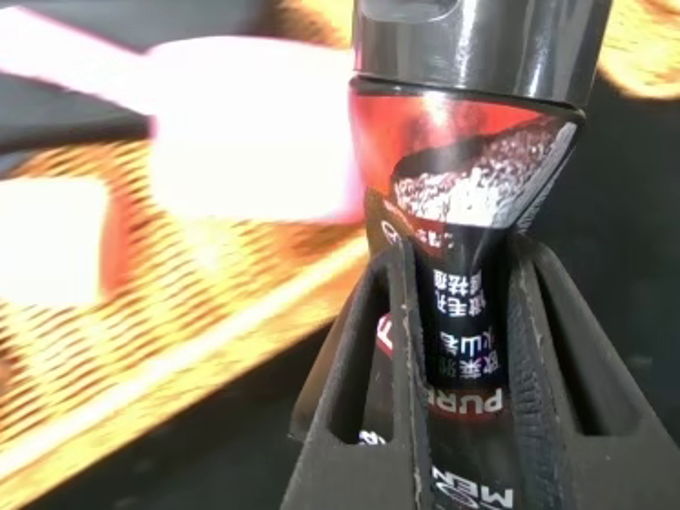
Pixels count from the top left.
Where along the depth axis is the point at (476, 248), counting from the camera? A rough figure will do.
4 in
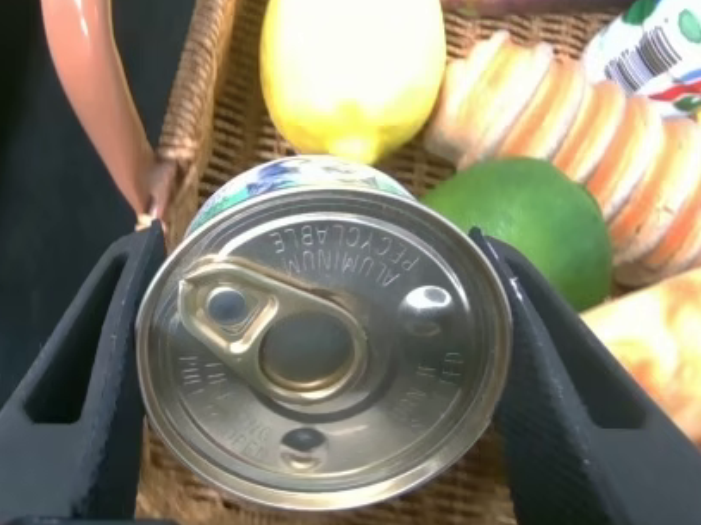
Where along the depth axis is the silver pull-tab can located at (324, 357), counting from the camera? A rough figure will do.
4 in
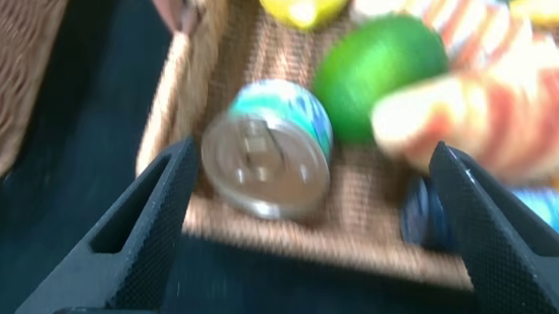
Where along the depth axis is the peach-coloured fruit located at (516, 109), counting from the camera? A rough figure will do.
6 in
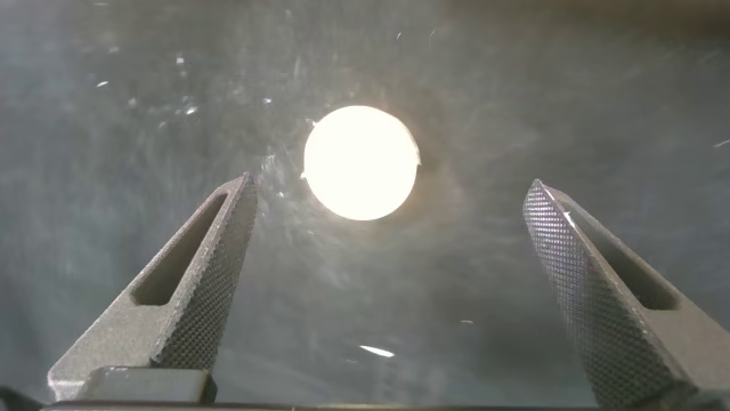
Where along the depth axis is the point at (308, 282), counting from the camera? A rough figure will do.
11 in
